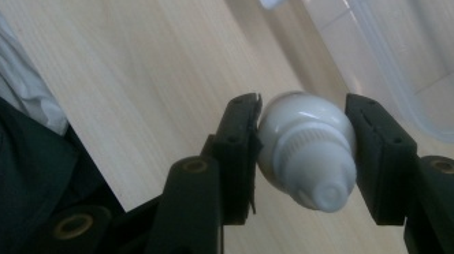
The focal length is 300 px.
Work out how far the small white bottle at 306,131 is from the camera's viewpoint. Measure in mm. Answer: 81
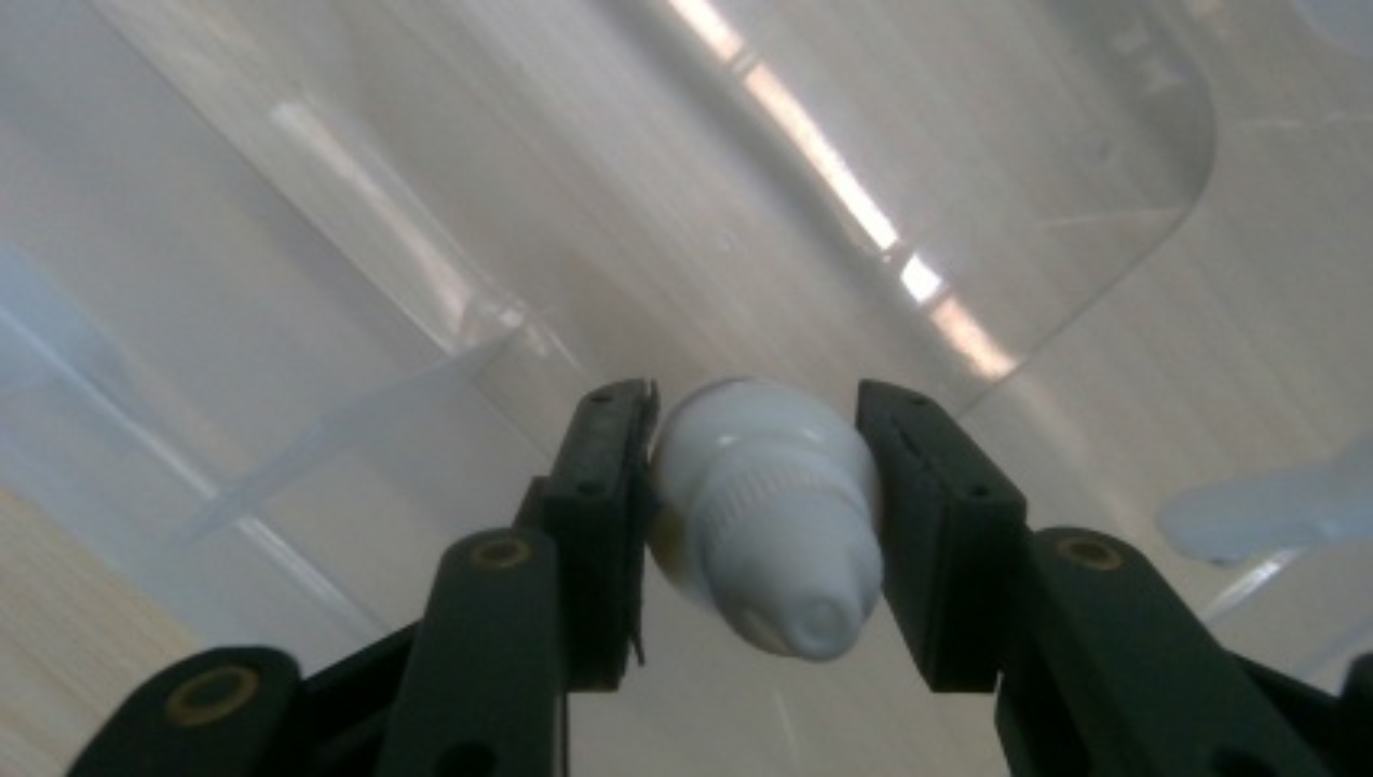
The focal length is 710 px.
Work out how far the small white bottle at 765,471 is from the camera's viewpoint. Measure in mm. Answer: 80
